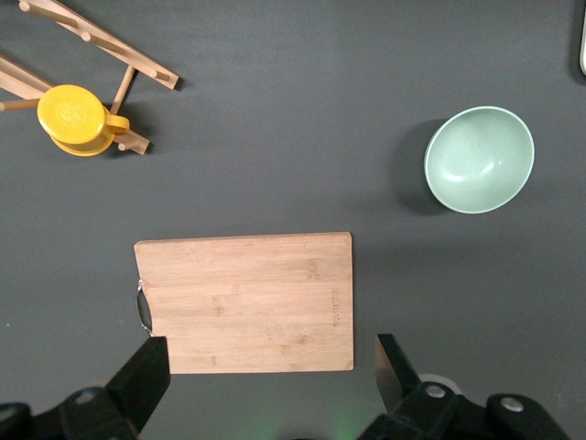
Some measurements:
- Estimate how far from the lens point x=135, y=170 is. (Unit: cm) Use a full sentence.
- By my estimate, point x=135, y=170 is 52.3 centimetres from the camera.
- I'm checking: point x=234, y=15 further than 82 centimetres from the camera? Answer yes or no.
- no
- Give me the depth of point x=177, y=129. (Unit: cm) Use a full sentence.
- The distance from the camera to point x=177, y=129 is 50.4 centimetres.
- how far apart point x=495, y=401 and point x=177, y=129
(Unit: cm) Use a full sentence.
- The 3D distance between point x=495, y=401 and point x=177, y=129 comes to 49.8 centimetres.
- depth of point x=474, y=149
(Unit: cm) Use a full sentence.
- Measured from the camera, point x=474, y=149 is 48.5 centimetres away.
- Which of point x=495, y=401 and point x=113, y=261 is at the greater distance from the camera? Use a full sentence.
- Seen from the camera, of point x=495, y=401 and point x=113, y=261 the further one is point x=113, y=261.
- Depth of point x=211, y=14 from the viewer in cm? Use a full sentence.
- From where the picture was taken, point x=211, y=14 is about 46.1 centimetres away.
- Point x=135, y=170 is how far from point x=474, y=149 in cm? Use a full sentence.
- The Euclidean distance from point x=474, y=149 to point x=135, y=170 measures 48.4 centimetres.
